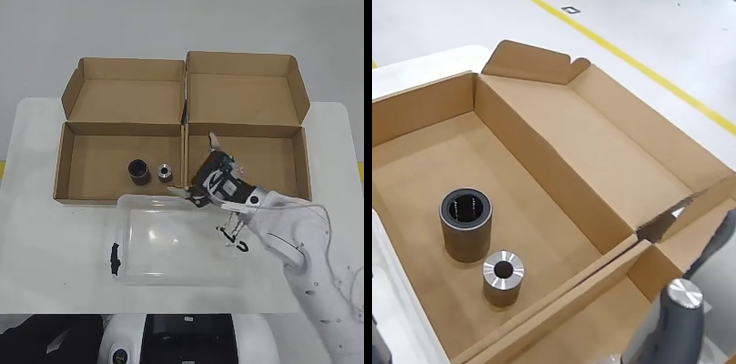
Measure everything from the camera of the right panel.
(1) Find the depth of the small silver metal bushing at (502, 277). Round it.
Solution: 30 cm
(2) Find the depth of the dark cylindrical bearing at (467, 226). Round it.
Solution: 29 cm
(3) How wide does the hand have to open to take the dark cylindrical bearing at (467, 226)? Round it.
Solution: 5 cm
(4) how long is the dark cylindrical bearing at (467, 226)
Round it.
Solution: 8 cm
